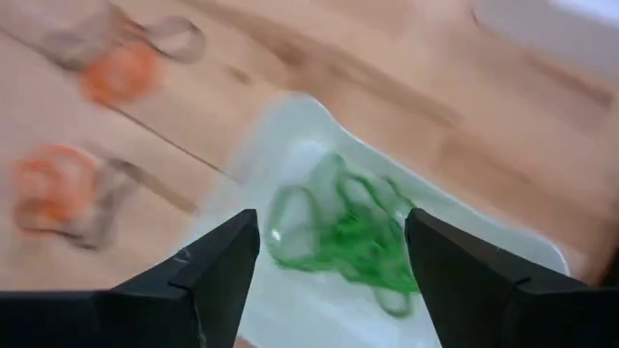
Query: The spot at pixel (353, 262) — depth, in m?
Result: 0.248 m
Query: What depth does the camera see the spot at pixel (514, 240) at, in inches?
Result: 9.7 in
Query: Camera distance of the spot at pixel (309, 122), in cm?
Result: 27.3 cm
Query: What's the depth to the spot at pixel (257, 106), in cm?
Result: 27.8 cm
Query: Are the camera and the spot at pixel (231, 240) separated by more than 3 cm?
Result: yes
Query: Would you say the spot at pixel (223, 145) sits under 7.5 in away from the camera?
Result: no
